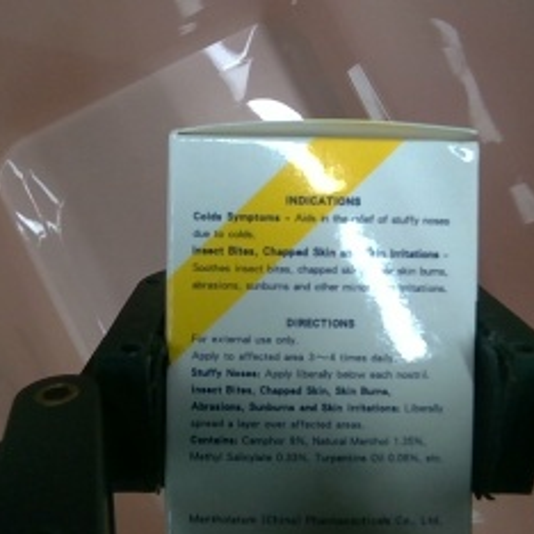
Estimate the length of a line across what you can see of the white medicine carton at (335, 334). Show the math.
Physical size ≈ 4.7 cm
Edges: (167, 334), (473, 334)
Size in the image = 473 - 167 = 306 px
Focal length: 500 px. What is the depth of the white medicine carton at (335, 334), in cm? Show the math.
Distance from the camera = focal length × physical size / size in the image = 500 × 4.7 / 306 = 7.7 cm
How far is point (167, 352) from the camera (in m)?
0.077
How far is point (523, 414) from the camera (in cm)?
7.2
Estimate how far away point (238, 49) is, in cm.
20.7
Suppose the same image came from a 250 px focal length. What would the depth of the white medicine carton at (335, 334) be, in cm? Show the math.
Distance from the camera = focal length × physical size / size in the image = 250 × 4.7 / 306 = 3.8 cm
